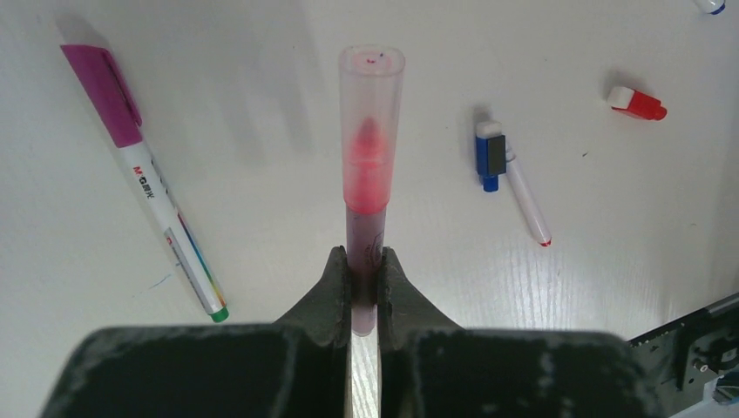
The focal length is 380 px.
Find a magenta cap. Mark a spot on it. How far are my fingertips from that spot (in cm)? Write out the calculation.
Where the fingertips would meet: at (367, 255), depth ≈ 14.9 cm
Magenta cap: at (93, 64), depth ≈ 14.7 cm
Ahead = object depth - fingertip depth = 14.7 - 14.9 = -0.2 cm
Right of the fingertips ≈ -10.9 cm
Down from the fingertips ≈ -7.6 cm
Straight-line distance = √(ahead² + right² + down²) = √((-0.2)² + (-10.9)² + (-7.6)²) = 13.3 cm
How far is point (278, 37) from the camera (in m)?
0.169
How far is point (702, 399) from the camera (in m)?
0.387
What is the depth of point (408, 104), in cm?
19.7
